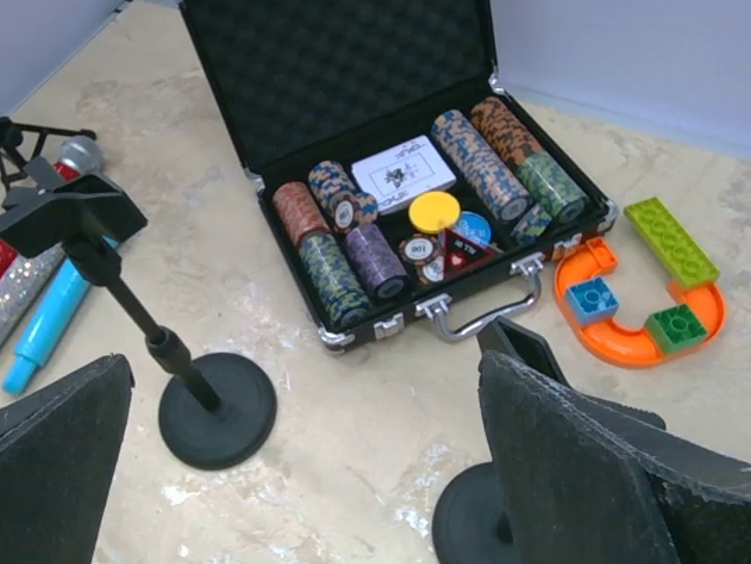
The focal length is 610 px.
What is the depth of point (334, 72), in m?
0.627
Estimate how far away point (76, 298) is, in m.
0.639
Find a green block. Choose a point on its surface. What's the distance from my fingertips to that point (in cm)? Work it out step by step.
Where the fingertips would meet: at (298, 400), depth ≈ 14.8 cm
Green block: at (684, 259), depth ≈ 52.9 cm
Ahead = object depth − fingertip depth = 52.9 − 14.8 = 38.1 cm
Right of the fingertips ≈ 33.4 cm
Down from the fingertips ≈ -5.5 cm
Distance = √(ahead² + right² + down²) = √(38.1² + 33.4² + (-5.5)²) = 51.0 cm
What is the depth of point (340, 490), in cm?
50.6
